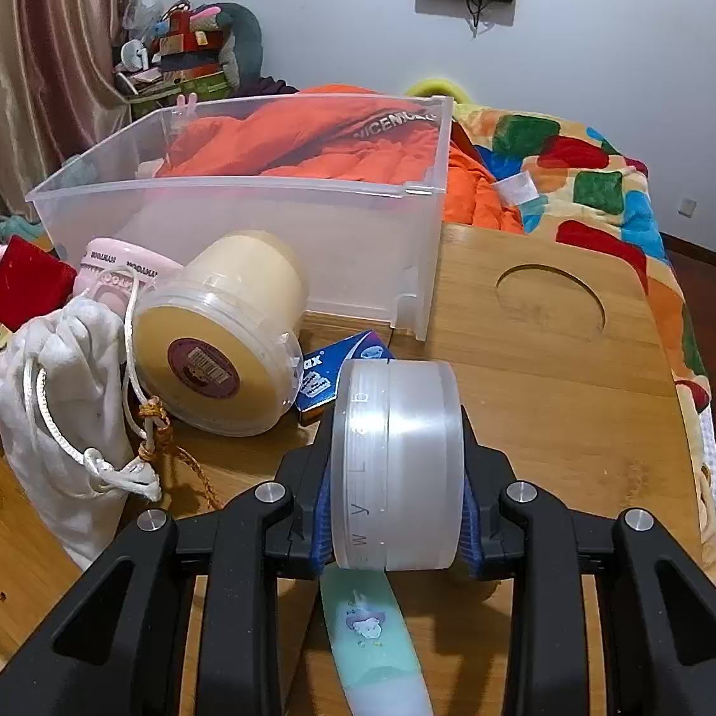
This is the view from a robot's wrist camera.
<question>I want to know how far the cream tub located at [219, 332] is from the camera. In inches, please.</question>
<answer>About 4.4 in from the camera.</answer>
<question>I want to know how far the mint tube located at [378, 644] is from the camera. In inches, please.</question>
<answer>About 3.4 in from the camera.</answer>
<question>I want to know how far the frosted round plastic jar located at [397, 459] is from the camera. In inches, please.</question>
<answer>About 3.2 in from the camera.</answer>
<question>I want to know how far the table located at [557, 383] is from the camera. In inches, please.</question>
<answer>About 7.0 in from the camera.</answer>
